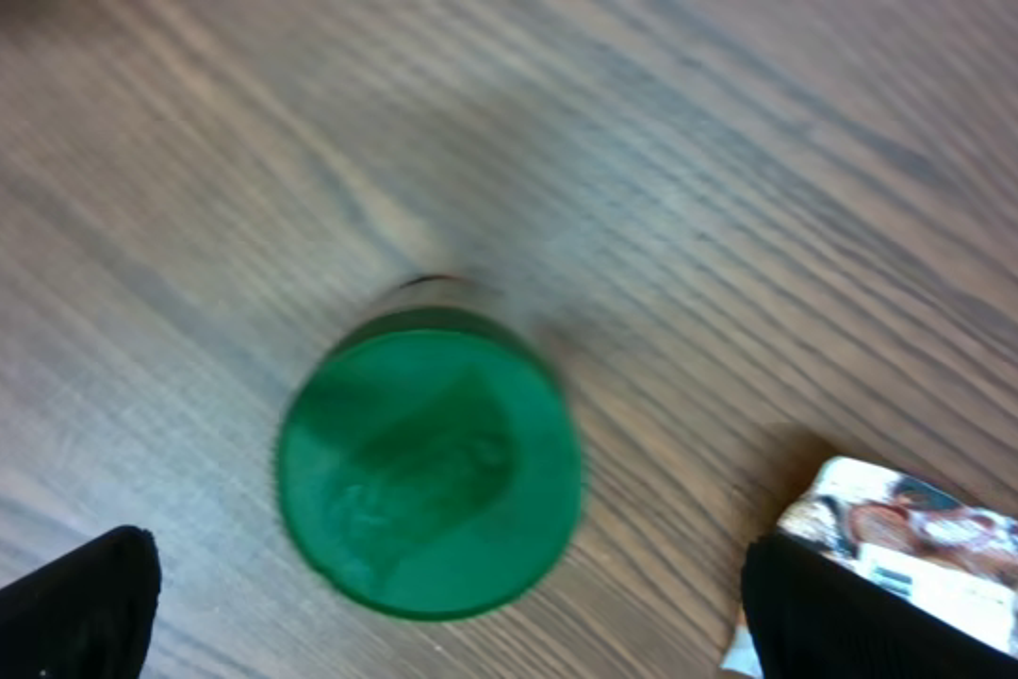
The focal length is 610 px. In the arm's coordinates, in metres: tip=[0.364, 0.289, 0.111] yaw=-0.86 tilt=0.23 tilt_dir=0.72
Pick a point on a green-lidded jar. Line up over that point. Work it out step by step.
Green-lidded jar: at (428, 449)
Spot straight below the gripper: (455, 484)
Gap right in the picture ≈ -0.005 m
Gap up in the picture ≈ 0.007 m
Picture right, in the arm's axes = (cos(yaw), sin(yaw)) = (cos(-0.86), sin(-0.86)) = (0.652, -0.758)
Picture up, in the arm's axes = (-sin(yaw), cos(yaw)) = (0.758, 0.652)
Move = gap right · picture right + gap up · picture up = -0.005 · (0.652, -0.758) + 0.007 · (0.758, 0.652) = (0.002, 0.008) m
Goal = tip + move = (0.364, 0.289) + (0.002, 0.008) = (0.366, 0.297) m
Length of the move = √(0.002² + 0.008²) = 0.008 m
Already lined up (within 0.02 m)? 0.008 < 0.02, so yes
